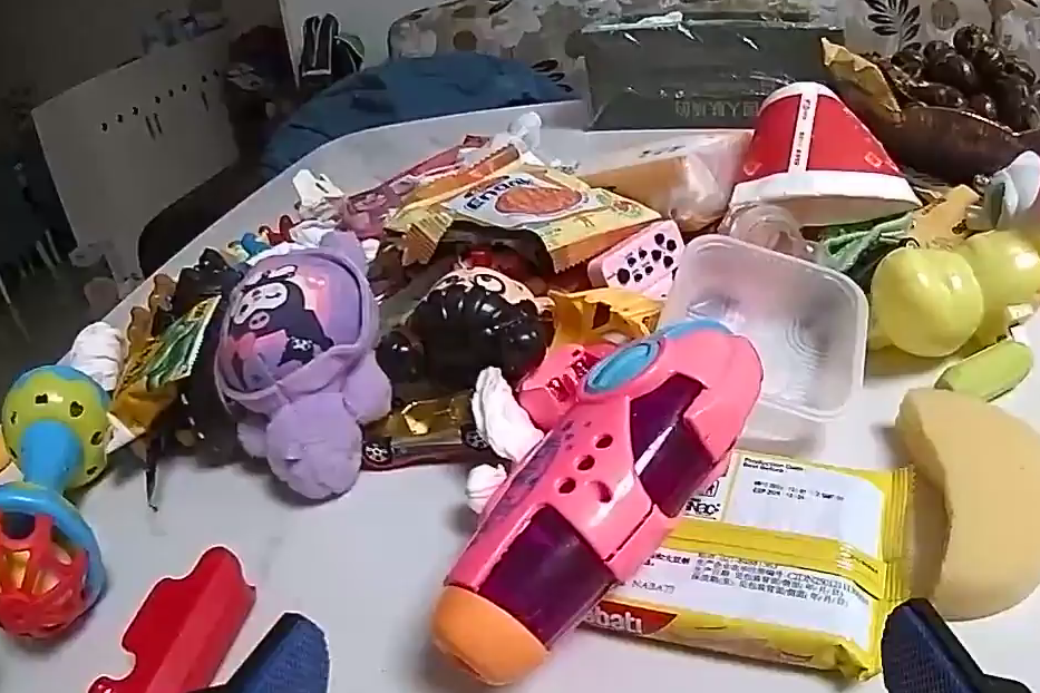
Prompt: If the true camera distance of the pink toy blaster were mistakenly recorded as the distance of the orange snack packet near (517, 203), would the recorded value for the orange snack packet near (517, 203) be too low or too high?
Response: too low

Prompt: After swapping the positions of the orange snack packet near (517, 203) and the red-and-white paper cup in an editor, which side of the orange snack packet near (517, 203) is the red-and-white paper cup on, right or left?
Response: left

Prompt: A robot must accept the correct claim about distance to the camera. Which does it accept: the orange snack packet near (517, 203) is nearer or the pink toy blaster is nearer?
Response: the pink toy blaster is nearer

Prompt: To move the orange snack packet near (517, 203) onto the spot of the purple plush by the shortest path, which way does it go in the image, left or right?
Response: left

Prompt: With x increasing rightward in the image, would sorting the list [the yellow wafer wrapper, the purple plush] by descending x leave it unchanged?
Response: yes

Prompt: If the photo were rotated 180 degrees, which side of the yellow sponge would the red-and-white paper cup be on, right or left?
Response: right

